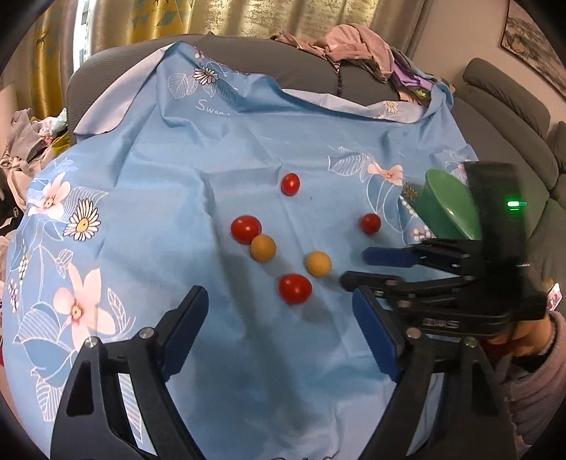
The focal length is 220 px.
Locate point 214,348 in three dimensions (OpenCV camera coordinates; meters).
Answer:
(-0.054, 0.090, 0.143)

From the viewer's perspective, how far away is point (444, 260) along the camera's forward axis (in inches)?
6.15

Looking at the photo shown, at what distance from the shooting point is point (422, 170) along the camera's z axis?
49.6 cm

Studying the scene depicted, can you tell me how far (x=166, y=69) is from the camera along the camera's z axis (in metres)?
0.32

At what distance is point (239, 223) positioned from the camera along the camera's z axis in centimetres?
21.4

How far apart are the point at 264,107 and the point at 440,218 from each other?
45.3cm

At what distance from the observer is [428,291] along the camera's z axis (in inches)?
4.65

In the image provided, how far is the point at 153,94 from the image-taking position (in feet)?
1.09

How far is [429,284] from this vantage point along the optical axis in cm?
12.1

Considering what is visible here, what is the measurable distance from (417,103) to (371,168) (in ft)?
1.99

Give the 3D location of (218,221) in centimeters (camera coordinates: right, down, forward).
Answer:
(-7.3, -1.1, 23.6)

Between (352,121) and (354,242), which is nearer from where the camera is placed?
(354,242)

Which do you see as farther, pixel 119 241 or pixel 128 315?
pixel 119 241

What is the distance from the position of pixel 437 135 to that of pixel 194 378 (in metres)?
0.95

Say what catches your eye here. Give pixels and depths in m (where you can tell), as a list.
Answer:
- grey sofa (311,78): 0.495 m
- blue floral cloth (159,198): 0.218 m
- green bowl (448,209)

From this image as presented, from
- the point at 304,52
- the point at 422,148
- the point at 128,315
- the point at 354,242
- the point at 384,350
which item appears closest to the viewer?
the point at 384,350

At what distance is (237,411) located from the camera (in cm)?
11.8

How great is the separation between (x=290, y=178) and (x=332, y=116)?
40.1 centimetres
